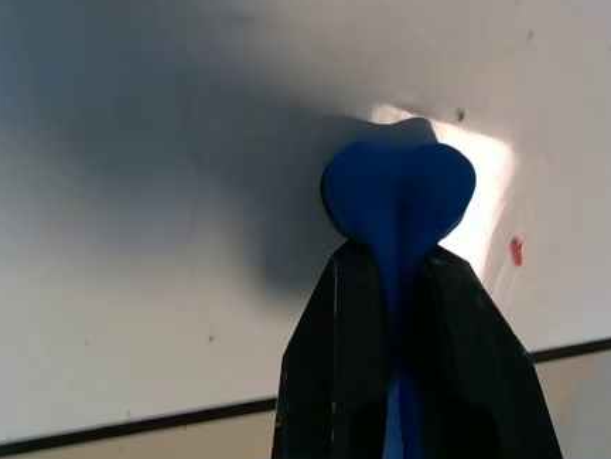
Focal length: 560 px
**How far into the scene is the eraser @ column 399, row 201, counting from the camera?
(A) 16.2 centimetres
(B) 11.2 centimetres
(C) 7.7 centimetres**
(B)

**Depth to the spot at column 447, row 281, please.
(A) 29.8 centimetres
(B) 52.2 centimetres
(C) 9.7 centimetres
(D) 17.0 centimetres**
(C)

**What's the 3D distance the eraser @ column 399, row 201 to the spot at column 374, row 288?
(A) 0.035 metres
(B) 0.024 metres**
(B)

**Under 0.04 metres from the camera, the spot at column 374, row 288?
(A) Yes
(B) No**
(B)

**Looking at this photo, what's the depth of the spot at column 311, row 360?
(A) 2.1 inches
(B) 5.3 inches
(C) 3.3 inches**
(C)

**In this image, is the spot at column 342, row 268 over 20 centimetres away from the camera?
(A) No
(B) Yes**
(A)

